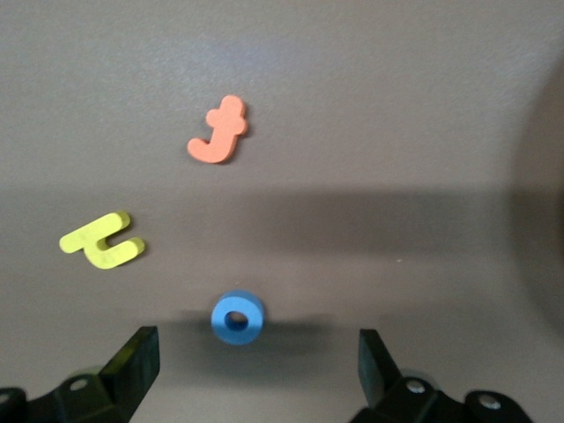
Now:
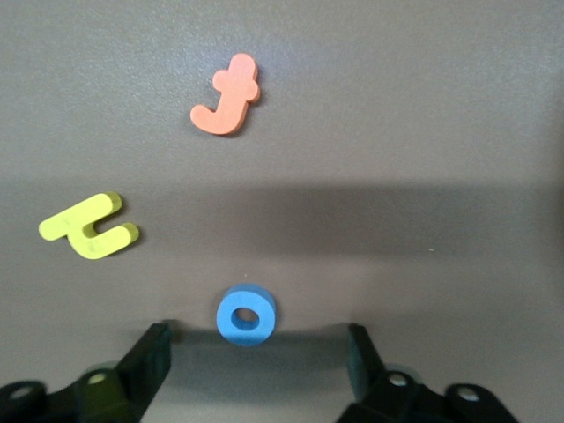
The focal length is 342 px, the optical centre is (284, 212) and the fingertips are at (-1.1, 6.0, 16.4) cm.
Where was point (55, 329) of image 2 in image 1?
[72, 329]
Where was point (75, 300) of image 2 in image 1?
[89, 304]
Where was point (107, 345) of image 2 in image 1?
[116, 343]
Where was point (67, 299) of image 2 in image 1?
[82, 303]
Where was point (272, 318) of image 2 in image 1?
[260, 320]
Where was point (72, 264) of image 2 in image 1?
[87, 273]
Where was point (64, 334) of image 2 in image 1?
[79, 333]
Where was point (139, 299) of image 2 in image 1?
[145, 303]
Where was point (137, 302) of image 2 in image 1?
[143, 306]
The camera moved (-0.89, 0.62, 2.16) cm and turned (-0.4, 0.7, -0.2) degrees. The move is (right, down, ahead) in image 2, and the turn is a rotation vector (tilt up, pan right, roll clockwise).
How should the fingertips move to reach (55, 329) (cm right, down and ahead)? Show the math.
Match in image 1: (72, 329)
Lens distortion: small
With the camera's turn undone = (72, 329) rotated by (0.4, -0.7, 0.2) degrees = (66, 326)
Disparity in x = 66 - 55 = 11 px
Pixels from centre = 66 - 284 = -218 px
Depth = (focal length * move right - pixels from centre * move ahead) / disparity = (342 * (-0.89) - (-218) * 2.16) / 11 = (-304.38 - (-470.88)) / 11 = 166.5 / 11 = 15.1 cm
Right of the camera = (x - centre x) * depth / focal length = (55 - 284) * 15.1 / 342 = -10.1 cm
Down from the camera = (y - centre y) * depth / focal length = (329 - 212) * 15.1 / 342 = 5.2 cm
Offset = (right, down, depth) - fingertips = (-10.1, 5.2, 15.1) - (-1.1, 6.0, 16.4) = (-9.0, -0.8, -1.3) cm
If I closed now, would that point be between the fingertips? no
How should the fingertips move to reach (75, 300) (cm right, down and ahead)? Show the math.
Match in image 1: (89, 304)
Lens distortion: small
With the camera's turn undone = (89, 304) rotated by (0.4, -0.7, 0.2) degrees = (83, 301)
Disparity in x = 83 - 75 = 8 px, too small to triangulate
Estimated depth ≈ 15.0 cm
Right of the camera = (x - centre x) * depth / focal length = (75 - 284) * 15.0 / 342 = -9.2 cm
Down from the camera = (y - centre y) * depth / focal length = (300 - 212) * 15.0 / 342 = 3.9 cm
Offset = (right, down, depth) - fingertips = (-9.2, 3.9, 15.0) - (-1.1, 6.0, 16.4) = (-8.1, -2.1, -1.4) cm
If I closed now, would that point be between the fingertips? no
